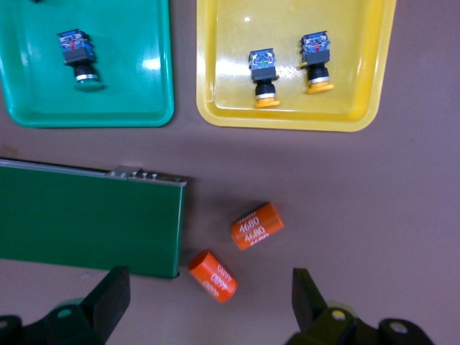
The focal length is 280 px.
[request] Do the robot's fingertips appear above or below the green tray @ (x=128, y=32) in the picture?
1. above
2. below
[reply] 2
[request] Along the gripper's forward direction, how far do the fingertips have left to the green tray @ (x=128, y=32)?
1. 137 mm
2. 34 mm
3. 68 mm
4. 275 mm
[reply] 4
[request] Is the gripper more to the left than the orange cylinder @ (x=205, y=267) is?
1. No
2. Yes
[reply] 1
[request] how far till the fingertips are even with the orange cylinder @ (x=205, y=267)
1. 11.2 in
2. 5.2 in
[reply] 1
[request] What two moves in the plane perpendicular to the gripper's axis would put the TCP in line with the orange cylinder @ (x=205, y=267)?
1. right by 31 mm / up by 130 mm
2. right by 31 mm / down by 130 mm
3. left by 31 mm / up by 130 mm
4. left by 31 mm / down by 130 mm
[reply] 4
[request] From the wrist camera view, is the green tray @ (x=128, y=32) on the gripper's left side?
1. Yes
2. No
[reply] 1
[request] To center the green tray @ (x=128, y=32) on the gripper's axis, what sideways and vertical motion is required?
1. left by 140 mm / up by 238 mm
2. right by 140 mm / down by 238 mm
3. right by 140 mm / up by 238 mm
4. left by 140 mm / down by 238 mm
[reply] 1
